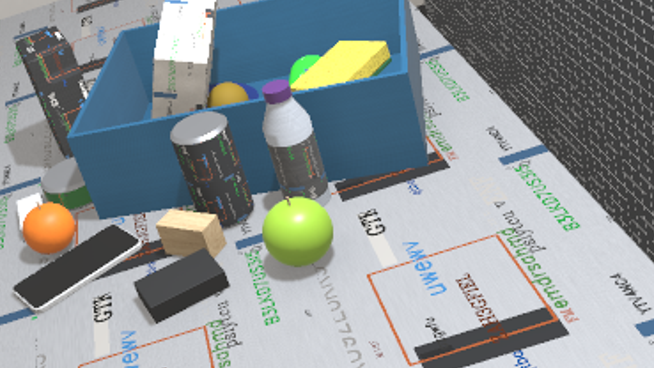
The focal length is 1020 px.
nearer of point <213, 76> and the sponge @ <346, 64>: sponge @ <346, 64>
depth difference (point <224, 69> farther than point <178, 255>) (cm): 31
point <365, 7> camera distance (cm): 138
